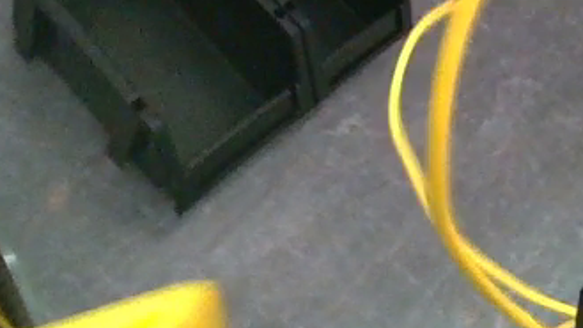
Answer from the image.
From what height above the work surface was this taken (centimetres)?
roughly 44 cm
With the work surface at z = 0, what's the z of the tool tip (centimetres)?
roughly 35 cm
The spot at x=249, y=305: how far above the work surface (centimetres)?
roughly 0 cm
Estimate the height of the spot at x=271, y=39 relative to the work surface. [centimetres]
roughly 6 cm
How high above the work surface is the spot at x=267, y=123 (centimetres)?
roughly 3 cm
